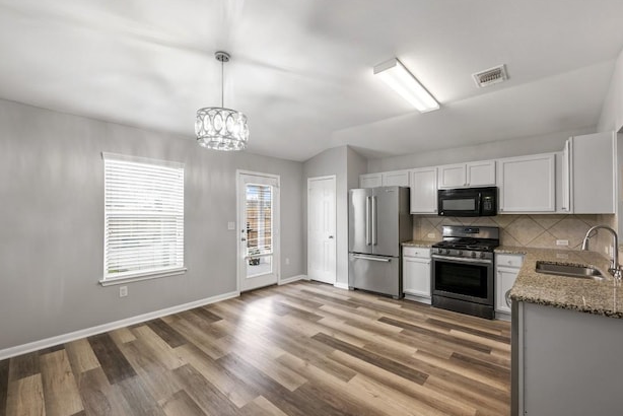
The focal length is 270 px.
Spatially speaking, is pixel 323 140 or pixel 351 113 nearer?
pixel 351 113

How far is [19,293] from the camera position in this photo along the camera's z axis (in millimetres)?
2737

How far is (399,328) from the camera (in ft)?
10.4

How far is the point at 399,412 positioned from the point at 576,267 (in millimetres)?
2095

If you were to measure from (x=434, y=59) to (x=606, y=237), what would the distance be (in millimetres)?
2581

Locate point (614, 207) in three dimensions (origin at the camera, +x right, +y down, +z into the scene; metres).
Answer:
(2.75, 0.00, 2.37)

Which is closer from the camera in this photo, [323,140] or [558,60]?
[558,60]

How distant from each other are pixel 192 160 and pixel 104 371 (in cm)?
271

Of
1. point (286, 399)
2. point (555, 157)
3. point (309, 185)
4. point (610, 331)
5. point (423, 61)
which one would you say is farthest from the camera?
point (309, 185)

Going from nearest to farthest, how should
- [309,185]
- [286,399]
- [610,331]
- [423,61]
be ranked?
[610,331]
[286,399]
[423,61]
[309,185]

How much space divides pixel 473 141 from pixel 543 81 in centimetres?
139

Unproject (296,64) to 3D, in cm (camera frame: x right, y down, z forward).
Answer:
(-14, -135, 253)

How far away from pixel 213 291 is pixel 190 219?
1197 millimetres

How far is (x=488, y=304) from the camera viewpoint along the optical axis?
11.1 feet

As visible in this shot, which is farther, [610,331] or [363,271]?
[363,271]

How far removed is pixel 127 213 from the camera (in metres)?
3.44

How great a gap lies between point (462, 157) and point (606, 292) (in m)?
3.08

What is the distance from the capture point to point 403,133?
4082 mm

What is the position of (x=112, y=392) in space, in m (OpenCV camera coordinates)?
(-1.58, 1.46, 2.14)

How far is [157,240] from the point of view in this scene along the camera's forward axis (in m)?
3.73

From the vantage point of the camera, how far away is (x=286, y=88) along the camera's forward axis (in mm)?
3003

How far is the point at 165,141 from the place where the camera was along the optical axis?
3.81m

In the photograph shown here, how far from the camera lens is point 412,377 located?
2218mm
